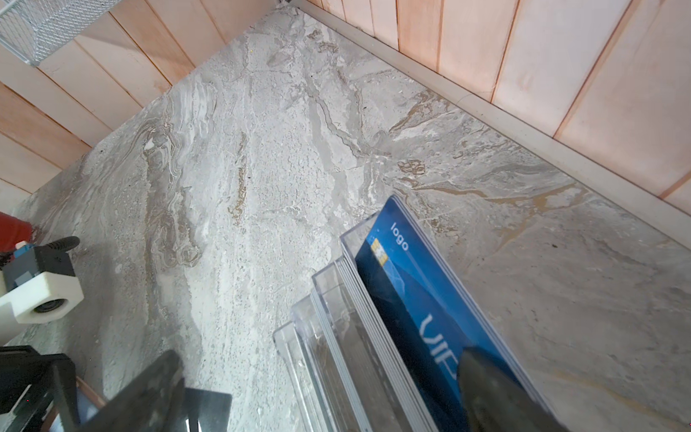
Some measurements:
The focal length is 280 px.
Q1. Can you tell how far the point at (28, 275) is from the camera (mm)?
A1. The point at (28, 275) sits about 193 mm away.

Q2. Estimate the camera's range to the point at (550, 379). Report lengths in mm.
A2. Roughly 178 mm.

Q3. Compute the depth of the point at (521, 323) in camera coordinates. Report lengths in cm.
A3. The camera is 19.3 cm from the point at (521, 323).

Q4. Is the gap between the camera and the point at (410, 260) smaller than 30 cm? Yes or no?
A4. yes

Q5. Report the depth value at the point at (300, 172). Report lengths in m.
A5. 0.291 m or so.

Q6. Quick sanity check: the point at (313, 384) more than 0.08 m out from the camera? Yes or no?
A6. yes

